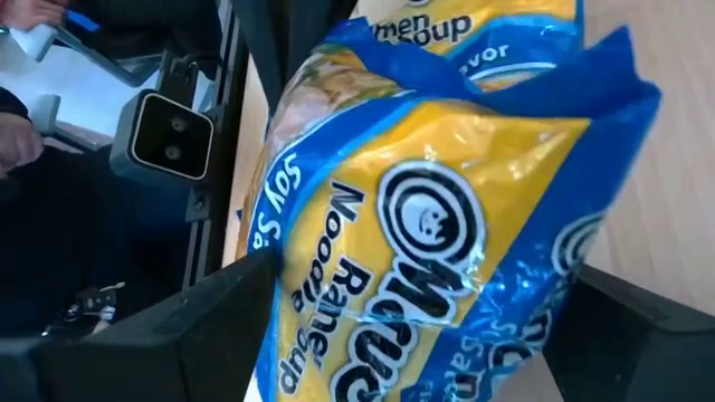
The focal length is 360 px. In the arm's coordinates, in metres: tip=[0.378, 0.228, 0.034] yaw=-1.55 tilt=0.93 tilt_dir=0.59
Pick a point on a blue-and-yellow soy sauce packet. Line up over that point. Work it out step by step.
Blue-and-yellow soy sauce packet: at (436, 225)
Going straight down, the gripper lands at: (390, 263)
Error right in the picture ≈ 0.027 m
Error up in the picture ≈ -0.001 m
Picture right, in the arm's axes = (cos(yaw), sin(yaw)) = (cos(-1.55), sin(-1.55)) = (0.021, -1.000)
Picture up, in the arm's axes = (-sin(yaw), cos(yaw)) = (1.000, 0.021)
Move = error right × picture right + error up × picture up = 0.027 × (0.021, -1.000) + (-0.001) × (1.000, 0.021) = (0.000, -0.027) m
Target = tip + move = (0.378, 0.228) + (0.000, -0.027) = (0.378, 0.201) m
Length of the move = √(0.000² + (-0.027)²) = 0.027 m
Lined up already (within 0.02 m)? 0.027 ≥ 0.02, so no
